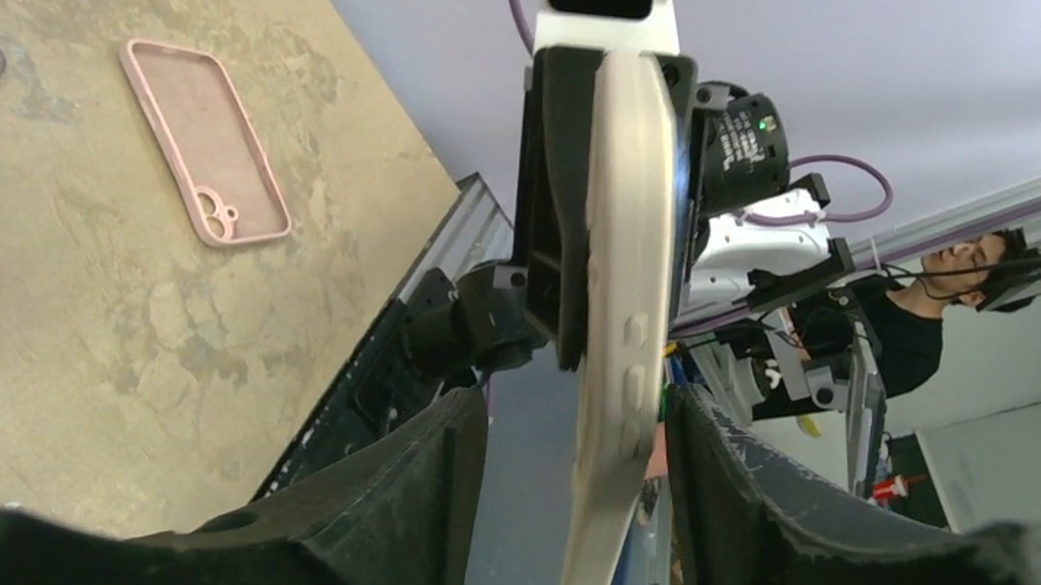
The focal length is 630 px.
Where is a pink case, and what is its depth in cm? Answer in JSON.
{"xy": [178, 79], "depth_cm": 45.3}
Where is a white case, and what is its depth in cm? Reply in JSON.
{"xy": [630, 204], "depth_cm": 10.0}
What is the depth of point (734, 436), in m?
0.105
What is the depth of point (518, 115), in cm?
75.1
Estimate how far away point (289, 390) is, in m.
0.452
